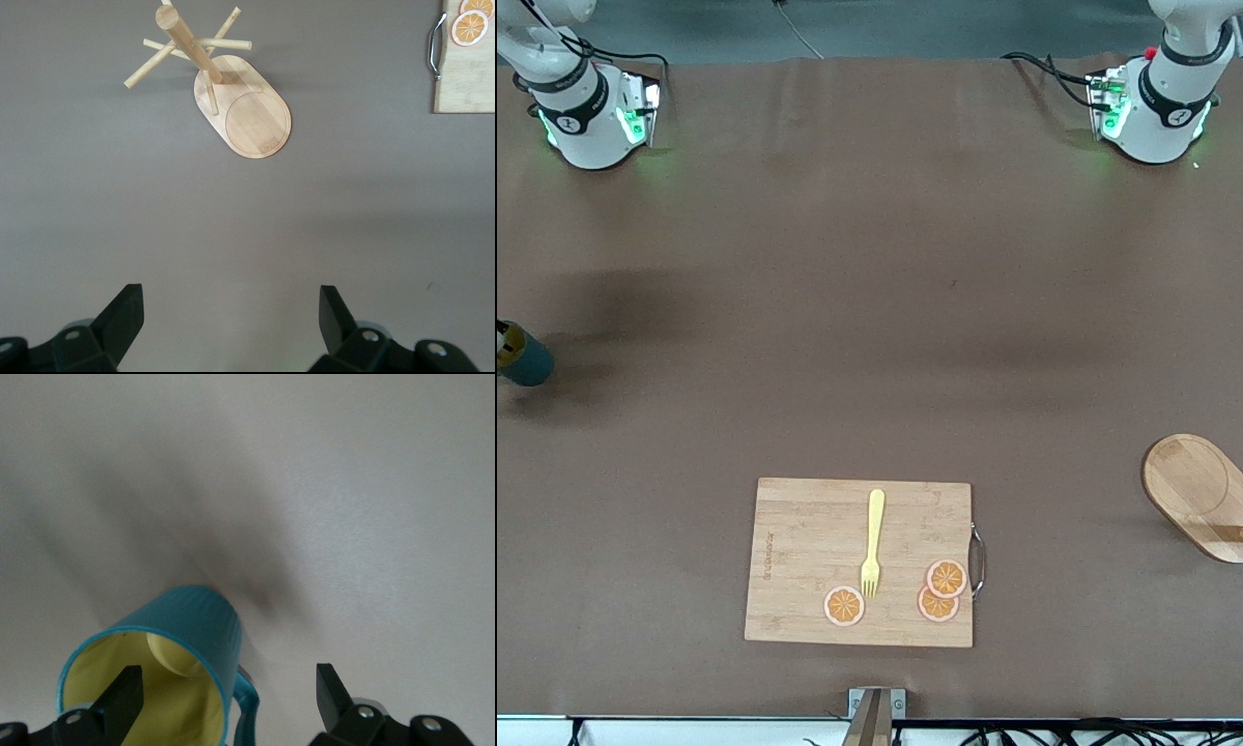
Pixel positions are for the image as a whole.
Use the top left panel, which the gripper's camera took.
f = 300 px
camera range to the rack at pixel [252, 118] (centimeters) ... 59.3
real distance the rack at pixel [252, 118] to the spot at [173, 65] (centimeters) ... 19.0
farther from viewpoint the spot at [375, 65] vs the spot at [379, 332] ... spot at [375, 65]
